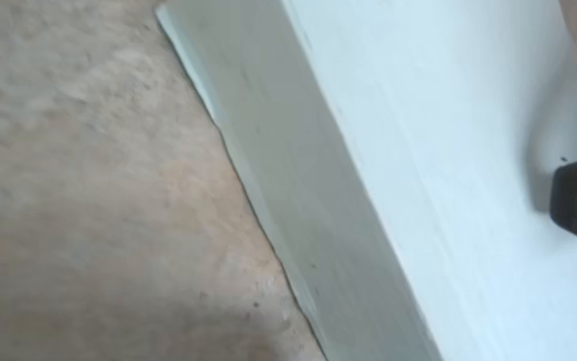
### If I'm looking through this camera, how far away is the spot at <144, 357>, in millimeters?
94

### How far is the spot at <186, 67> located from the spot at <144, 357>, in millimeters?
62

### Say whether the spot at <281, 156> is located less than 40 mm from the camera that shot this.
No.

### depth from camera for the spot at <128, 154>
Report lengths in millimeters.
96

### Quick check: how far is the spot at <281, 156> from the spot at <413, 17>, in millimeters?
42

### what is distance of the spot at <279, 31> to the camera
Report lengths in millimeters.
77

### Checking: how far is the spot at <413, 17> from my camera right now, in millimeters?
87

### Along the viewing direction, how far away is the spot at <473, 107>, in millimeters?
95

